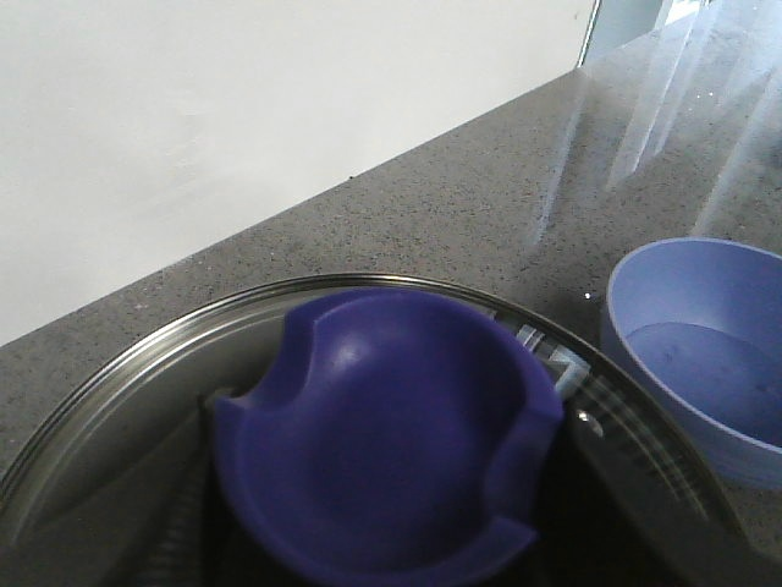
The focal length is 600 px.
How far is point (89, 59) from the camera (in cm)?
29.7
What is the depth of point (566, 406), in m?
0.11
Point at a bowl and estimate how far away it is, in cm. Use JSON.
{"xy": [381, 457], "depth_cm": 10.5}
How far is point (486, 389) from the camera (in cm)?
11.3
